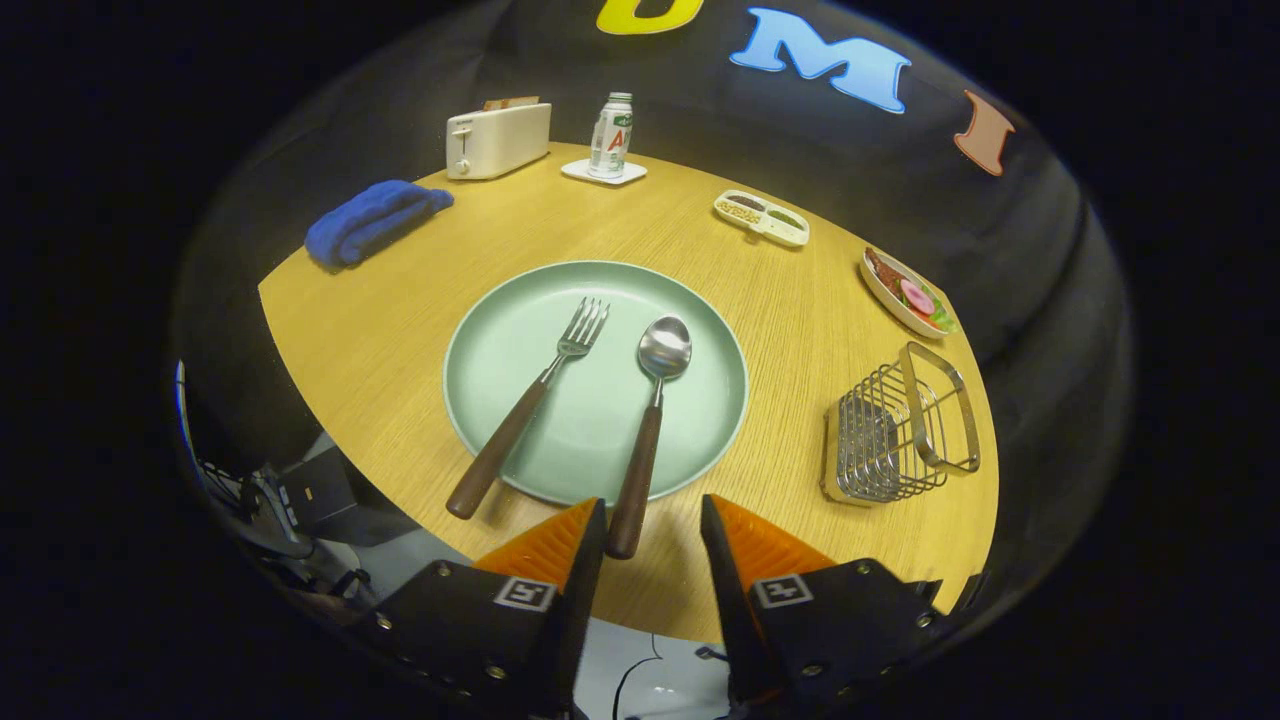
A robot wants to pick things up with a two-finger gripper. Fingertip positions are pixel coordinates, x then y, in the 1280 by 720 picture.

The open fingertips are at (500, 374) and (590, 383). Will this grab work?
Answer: No

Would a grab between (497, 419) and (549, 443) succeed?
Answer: Yes

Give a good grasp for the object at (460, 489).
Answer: [[495, 423], [546, 444]]

